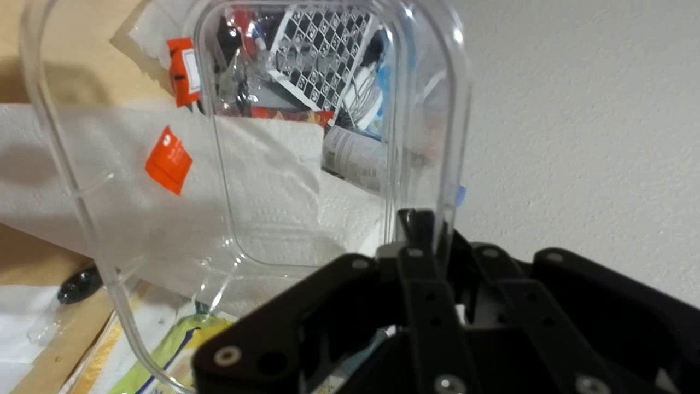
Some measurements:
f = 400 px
How far does the spot at (x=455, y=324) lie from the point of view of this shot in cm? -> Its depth is about 8.8cm.
Give me the depth of the spot at (x=584, y=26). (in cm) -> Looks like 73.5cm.
What's the camera depth reading for the spot at (x=511, y=46) in cm? -> It's roughly 79.0cm from the lens.
please estimate depth for the spot at (x=646, y=261)
(in cm) -> Somewhere near 60.2cm.
distance from camera to the spot at (x=576, y=130) in cm? -> Looks like 69.7cm.
